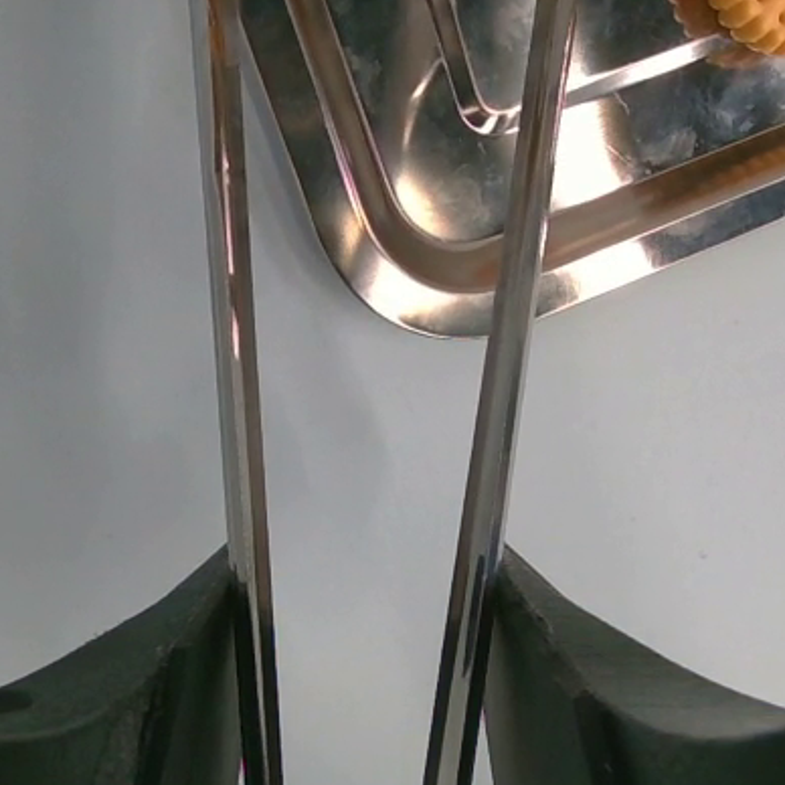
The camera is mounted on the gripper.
Is there more horizontal room between the orange cookie located at <775, 13> and the right edge of the photo than between it and the left edge?
(a) no
(b) yes
(a)
For a grab at the centre of this view, which way would the grab be too far relative to the silver tray located at <684, 154>, left or right?
(a) left
(b) right
(a)
If the robot shifts sideways to the camera's right, does it go toward or away from the orange cookie located at <775, 13>?
(a) toward
(b) away from
(a)
